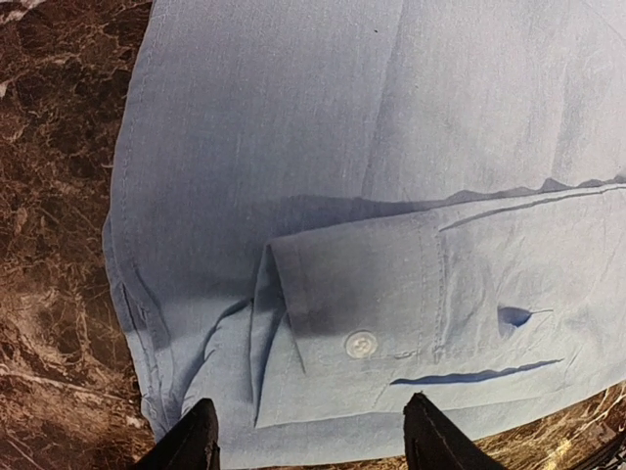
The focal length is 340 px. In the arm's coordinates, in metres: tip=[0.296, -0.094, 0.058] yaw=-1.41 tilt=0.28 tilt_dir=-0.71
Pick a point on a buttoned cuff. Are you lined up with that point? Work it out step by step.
Buttoned cuff: at (360, 343)
Spot straight below the gripper: (293, 357)
Gap right in the picture ≈ 0.026 m
Gap up in the picture ≈ 0.003 m
Picture right, in the arm's axes = (cos(yaw), sin(yaw)) = (cos(-1.41), sin(-1.41)) = (0.160, -0.987)
Picture up, in the arm's axes = (-sin(yaw), cos(yaw)) = (0.987, 0.160)
Move = gap right × picture right + gap up × picture up = 0.026 × (0.160, -0.987) + 0.003 × (0.987, 0.160) = (0.007, -0.025) m
New position = tip + move = (0.296, -0.094) + (0.007, -0.025) = (0.303, -0.119) m
Distance to move = √(0.007² + (-0.025)²) = 0.026 m
Lined up (within 0.02 m)? 0.026 ≥ 0.02, so no
